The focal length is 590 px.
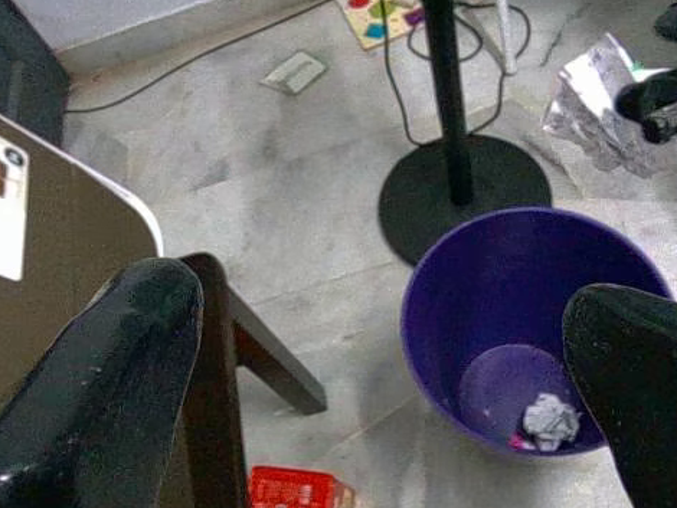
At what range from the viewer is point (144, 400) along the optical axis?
0.075 meters

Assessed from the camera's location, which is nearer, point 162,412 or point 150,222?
point 162,412

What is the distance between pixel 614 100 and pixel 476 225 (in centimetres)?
34.2

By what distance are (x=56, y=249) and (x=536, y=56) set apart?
1.043m

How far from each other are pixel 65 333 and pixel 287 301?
3.079 feet

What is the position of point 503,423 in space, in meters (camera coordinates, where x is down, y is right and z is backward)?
(0.242, 0.233, -0.821)

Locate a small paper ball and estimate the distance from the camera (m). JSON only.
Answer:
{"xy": [548, 419], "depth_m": 0.783}

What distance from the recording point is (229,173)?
116.9 cm

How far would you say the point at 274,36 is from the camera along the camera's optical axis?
1.332 metres

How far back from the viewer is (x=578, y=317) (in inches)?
3.94

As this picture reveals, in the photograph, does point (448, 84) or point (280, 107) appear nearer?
point (448, 84)

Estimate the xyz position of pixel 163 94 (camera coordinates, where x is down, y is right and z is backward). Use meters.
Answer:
(-0.357, -0.392, -1.323)

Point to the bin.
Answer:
(460, 313)

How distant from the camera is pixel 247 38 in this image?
135.1 centimetres

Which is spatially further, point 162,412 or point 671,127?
point 671,127

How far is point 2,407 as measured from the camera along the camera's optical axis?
6.1cm

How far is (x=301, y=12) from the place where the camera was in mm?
1349

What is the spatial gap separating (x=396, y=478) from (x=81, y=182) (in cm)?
63.2

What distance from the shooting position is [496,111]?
3.605 ft
